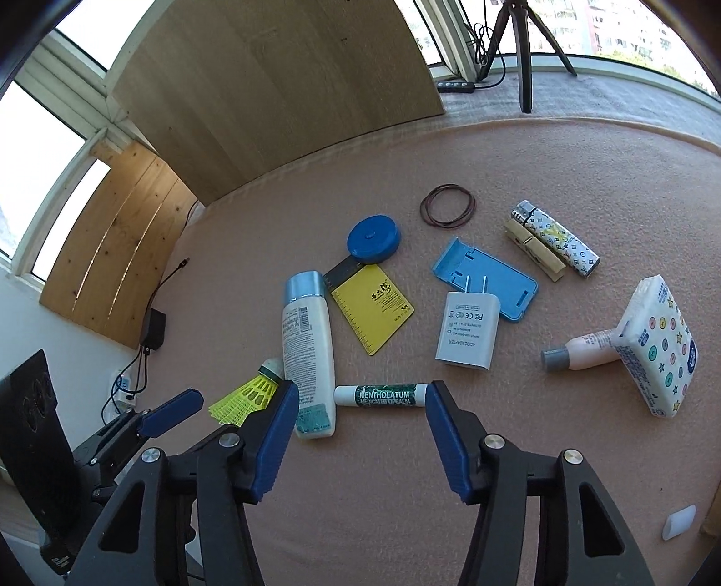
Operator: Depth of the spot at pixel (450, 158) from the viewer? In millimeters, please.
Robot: Around 274 millimeters.
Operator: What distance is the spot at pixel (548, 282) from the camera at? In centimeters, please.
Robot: I'd say 17.3 centimeters.
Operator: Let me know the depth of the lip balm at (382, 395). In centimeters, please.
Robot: 18.2 centimeters or so.
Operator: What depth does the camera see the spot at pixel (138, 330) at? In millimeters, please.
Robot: Somewhere near 481 millimeters.
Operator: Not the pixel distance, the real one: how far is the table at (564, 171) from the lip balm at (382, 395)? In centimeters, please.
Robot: My estimate is 26.5 centimeters.
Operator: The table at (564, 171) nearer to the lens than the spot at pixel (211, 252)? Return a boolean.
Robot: true
